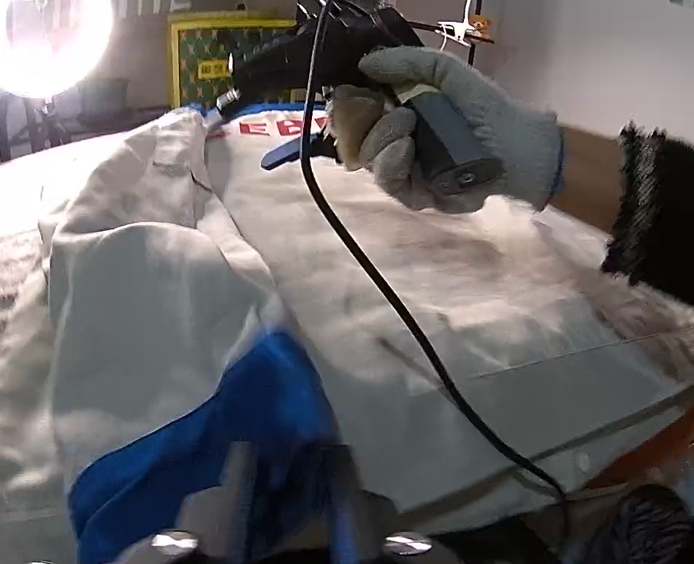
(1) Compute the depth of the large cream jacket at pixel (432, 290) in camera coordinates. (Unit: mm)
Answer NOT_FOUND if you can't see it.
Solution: About 283mm
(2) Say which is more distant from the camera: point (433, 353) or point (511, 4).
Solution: Point (511, 4)
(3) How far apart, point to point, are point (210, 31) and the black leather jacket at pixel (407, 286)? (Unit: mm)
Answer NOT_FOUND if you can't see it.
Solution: NOT_FOUND
